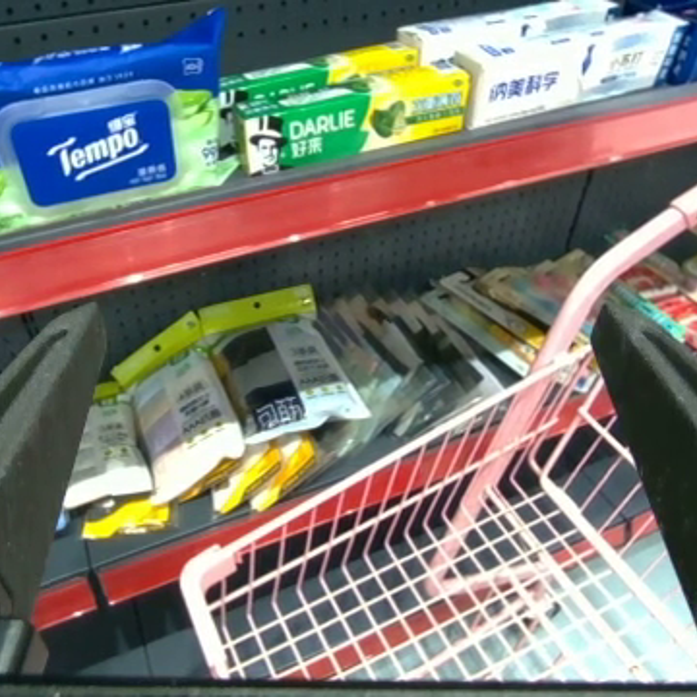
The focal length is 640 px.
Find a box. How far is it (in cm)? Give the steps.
Pixel: (372, 113)
Edge pixels: (346, 82), (361, 150)
Span in the image = √((361 - 346)² + (150 - 82)²) = 70 px
Real span ≈ 5.2 cm
Depth = focal length × real span / span in the image = 640 × 5.2 / 70 = 47.5 cm
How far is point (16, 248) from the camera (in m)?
0.408
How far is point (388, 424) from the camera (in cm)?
88.6
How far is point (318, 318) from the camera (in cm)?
87.3
